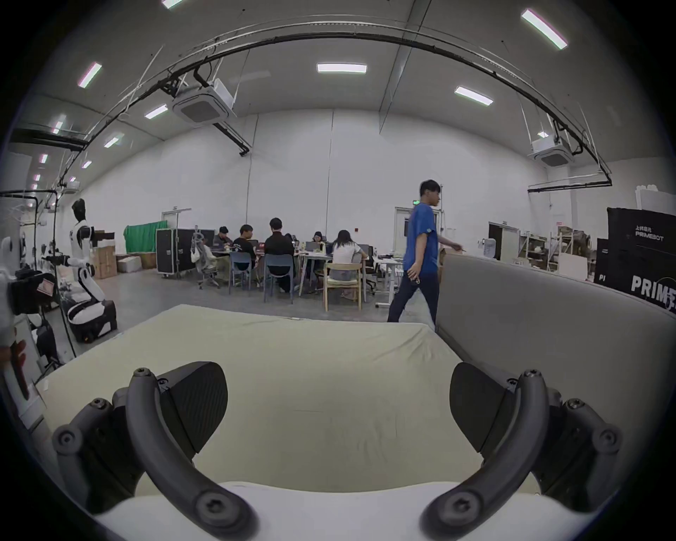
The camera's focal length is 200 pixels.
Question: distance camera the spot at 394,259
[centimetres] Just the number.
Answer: 322.3

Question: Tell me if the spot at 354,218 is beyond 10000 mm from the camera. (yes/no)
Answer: no

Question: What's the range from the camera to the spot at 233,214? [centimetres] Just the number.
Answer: 581.9

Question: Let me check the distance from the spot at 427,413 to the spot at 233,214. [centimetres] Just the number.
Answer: 686.7

